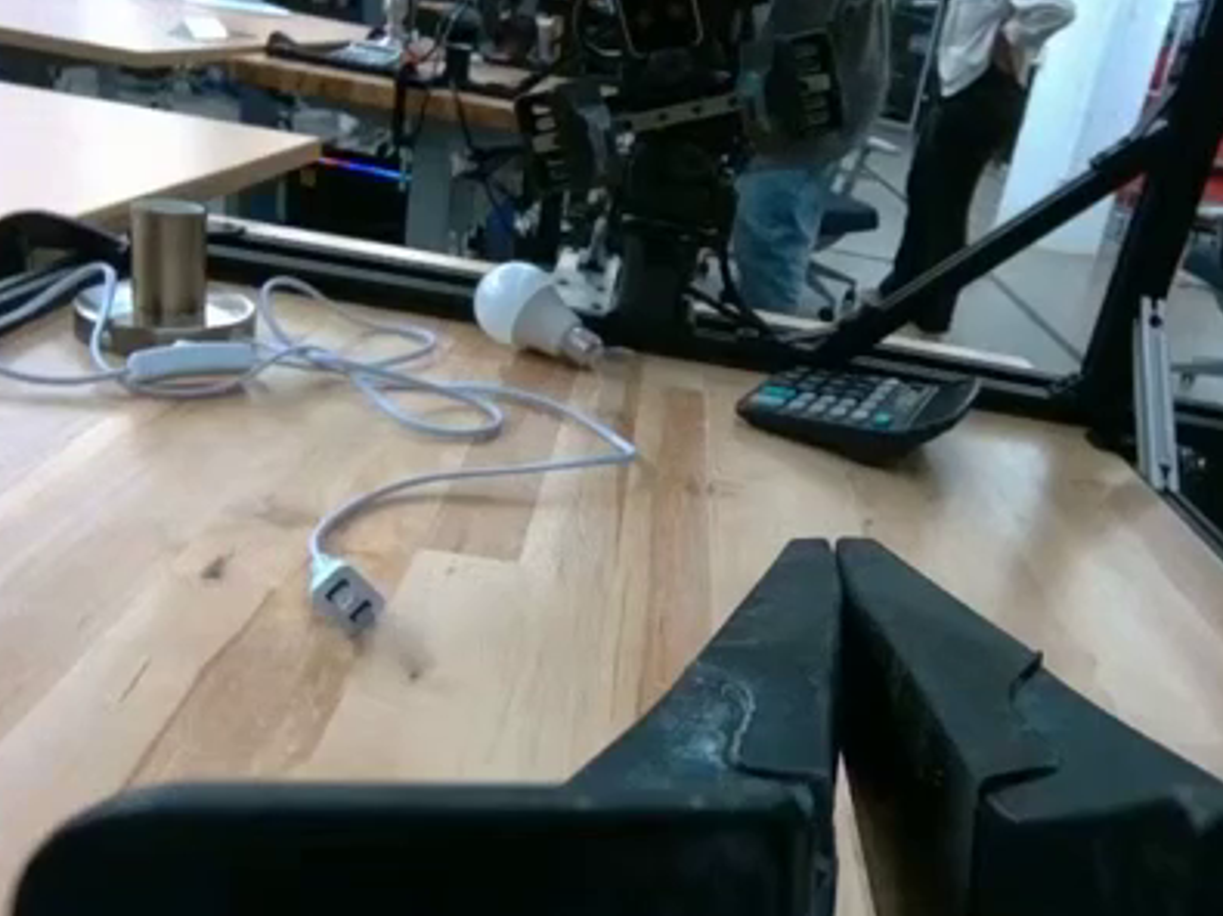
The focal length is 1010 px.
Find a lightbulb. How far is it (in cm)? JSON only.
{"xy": [521, 311], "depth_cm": 69.5}
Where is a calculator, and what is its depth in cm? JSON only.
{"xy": [859, 416], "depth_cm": 65.4}
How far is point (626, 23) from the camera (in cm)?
56.9
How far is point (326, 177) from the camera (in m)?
2.447
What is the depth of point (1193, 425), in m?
0.821
